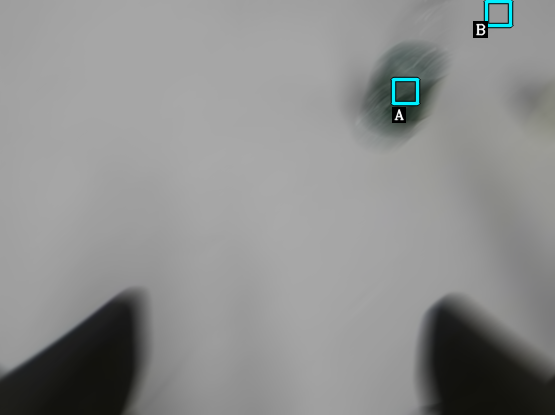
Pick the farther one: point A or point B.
point B
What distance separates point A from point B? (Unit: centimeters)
around 35.5 centimetres
